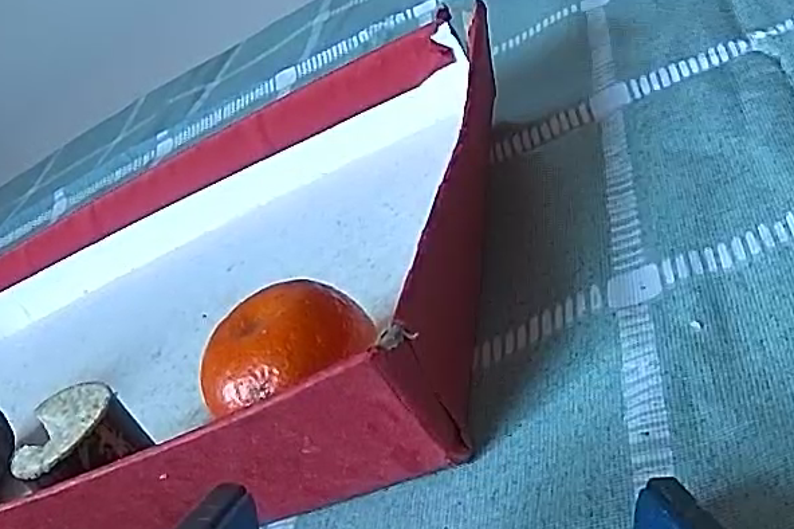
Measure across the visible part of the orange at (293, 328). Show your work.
Actual size ≈ 4.2 cm
Opposite edges: (200, 375), (352, 300)
Apparent size = √((352 - 200)² + (375 - 300)²) = 169 px
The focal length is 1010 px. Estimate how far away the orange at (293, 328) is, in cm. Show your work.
Distance = focal length · actual size / apparent size = 1010 · 4.2 / 169 = 25.1 cm
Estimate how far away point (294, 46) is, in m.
0.624
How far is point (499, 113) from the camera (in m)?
0.361
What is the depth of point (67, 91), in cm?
94.1
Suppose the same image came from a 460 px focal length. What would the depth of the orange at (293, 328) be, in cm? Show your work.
Distance = focal length · actual size / apparent size = 460 · 4.2 / 169 = 11.4 cm
